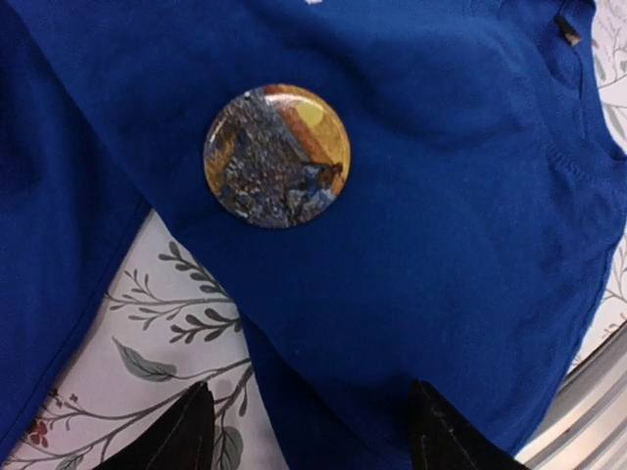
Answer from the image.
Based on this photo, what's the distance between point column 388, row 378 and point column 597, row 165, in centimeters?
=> roughly 15.0 centimeters
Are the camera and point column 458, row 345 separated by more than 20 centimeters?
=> No.
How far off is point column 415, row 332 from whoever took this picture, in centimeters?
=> That's 10.7 centimeters.
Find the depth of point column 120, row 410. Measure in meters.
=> It's roughly 0.106 meters from the lens.
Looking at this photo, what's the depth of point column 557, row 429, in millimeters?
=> Depth: 107 millimeters.
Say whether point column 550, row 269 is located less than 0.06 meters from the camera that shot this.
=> No.
